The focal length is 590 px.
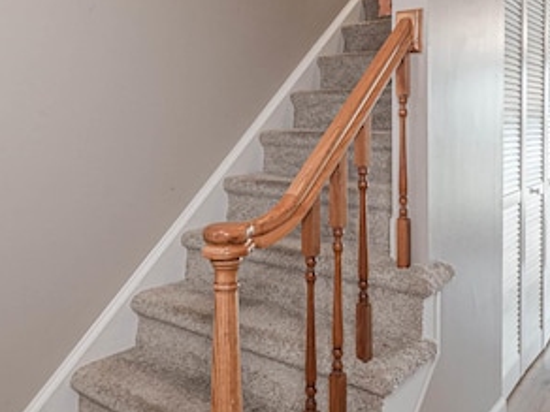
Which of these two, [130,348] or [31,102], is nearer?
[31,102]

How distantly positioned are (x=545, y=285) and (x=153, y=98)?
2.22m

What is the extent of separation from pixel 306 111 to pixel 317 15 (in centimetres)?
56

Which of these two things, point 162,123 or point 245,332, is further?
point 162,123

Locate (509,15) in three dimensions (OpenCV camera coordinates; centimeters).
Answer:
(100, -81, 243)

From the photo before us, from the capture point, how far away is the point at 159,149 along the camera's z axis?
89.2 inches

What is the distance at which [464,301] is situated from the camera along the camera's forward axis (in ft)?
6.52

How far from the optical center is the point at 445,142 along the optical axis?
186cm

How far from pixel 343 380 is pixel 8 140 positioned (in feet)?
3.96

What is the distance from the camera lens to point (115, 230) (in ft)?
7.07

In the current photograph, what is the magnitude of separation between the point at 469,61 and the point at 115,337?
1598 millimetres

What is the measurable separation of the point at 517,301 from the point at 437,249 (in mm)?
1038

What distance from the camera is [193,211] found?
2.40 metres

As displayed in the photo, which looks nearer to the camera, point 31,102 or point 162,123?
point 31,102

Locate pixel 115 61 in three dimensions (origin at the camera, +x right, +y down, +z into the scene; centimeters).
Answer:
(-54, -50, 209)

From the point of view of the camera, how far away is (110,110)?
6.85ft

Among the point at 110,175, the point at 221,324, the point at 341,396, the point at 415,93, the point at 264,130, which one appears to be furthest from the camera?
the point at 264,130

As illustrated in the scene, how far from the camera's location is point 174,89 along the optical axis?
2301 mm

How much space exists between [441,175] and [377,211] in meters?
0.30

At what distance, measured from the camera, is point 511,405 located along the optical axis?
2.51 m

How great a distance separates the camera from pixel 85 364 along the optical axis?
81.6 inches

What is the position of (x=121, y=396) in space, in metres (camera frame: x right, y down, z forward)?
(-0.47, 0.59, 1.87)

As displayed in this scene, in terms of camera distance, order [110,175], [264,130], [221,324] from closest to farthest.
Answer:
[221,324] → [110,175] → [264,130]
